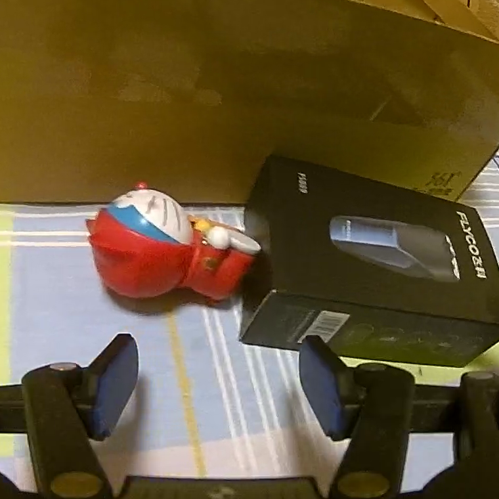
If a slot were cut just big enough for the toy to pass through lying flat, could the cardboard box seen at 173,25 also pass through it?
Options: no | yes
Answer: no
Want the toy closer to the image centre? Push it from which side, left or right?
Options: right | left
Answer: left
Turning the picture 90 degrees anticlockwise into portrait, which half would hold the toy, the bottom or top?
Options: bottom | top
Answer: bottom
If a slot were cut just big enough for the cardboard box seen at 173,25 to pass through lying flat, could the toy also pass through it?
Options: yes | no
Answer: yes
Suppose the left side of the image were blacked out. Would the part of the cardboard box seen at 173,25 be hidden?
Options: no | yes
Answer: yes
